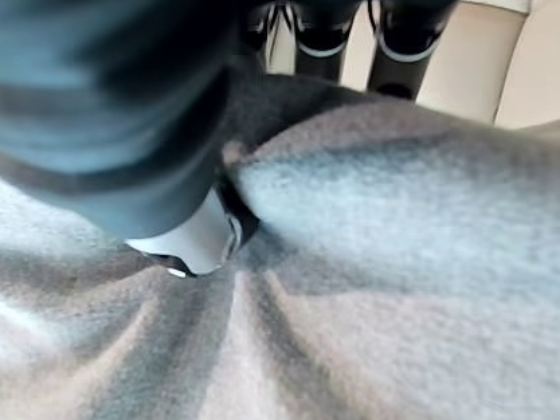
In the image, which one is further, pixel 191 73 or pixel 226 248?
pixel 226 248

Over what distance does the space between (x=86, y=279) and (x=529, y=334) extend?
10.0cm

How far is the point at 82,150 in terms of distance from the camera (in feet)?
0.190

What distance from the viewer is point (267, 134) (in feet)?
0.328

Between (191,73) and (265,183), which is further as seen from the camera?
(265,183)

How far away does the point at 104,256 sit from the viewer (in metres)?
0.104

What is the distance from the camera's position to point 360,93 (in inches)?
3.87

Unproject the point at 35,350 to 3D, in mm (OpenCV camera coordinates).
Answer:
(-65, 38, 105)

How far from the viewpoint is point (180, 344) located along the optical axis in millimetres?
107

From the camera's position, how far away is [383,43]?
11.9 centimetres

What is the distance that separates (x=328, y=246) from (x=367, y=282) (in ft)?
0.038

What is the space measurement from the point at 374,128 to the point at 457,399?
0.059 metres

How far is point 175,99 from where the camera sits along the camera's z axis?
0.197 ft

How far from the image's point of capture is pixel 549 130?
9.5 centimetres

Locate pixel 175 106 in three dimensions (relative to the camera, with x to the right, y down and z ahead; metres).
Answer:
(-0.015, -0.015, 0.061)

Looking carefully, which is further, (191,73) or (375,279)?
(375,279)

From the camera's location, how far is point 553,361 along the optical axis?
0.290 feet

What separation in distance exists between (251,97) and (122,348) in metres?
0.071

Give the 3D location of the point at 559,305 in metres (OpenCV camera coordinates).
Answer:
(0.052, 0.018, 0.087)

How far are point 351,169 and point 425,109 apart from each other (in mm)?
19

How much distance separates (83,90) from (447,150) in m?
0.068
